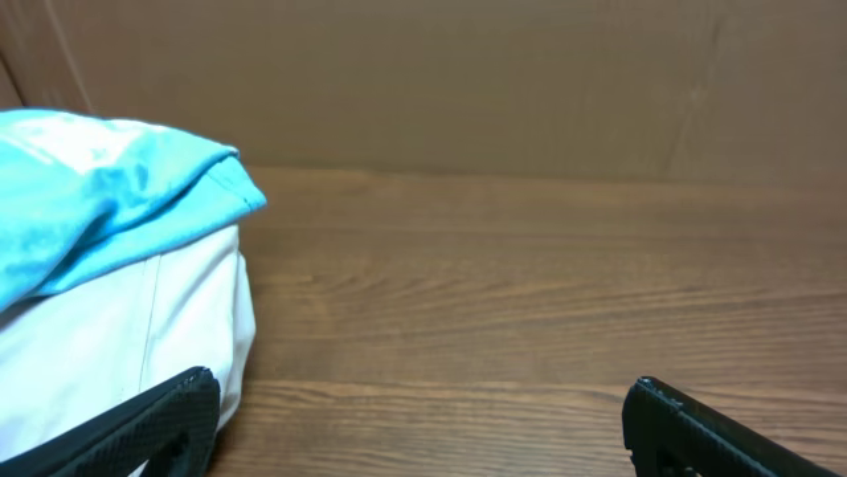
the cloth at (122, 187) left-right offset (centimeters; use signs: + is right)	-19
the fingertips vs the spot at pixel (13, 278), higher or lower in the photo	lower
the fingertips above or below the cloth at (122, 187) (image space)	below
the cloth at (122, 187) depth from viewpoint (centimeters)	27
